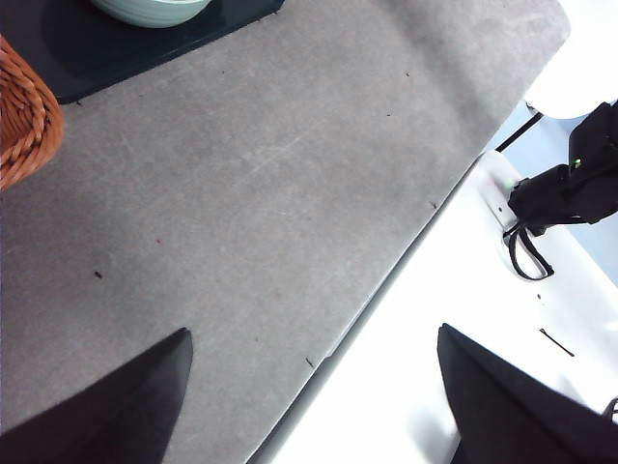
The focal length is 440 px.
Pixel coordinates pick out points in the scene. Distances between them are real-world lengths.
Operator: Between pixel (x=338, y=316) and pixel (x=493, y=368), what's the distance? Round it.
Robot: 27 centimeters
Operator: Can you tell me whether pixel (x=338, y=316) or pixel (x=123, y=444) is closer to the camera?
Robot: pixel (x=123, y=444)
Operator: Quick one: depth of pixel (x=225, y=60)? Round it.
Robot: 38 centimeters
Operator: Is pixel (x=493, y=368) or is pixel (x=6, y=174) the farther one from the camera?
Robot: pixel (x=6, y=174)
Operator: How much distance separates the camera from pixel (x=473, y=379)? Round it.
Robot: 10 centimeters
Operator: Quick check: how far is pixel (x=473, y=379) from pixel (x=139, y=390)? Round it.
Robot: 7 centimeters
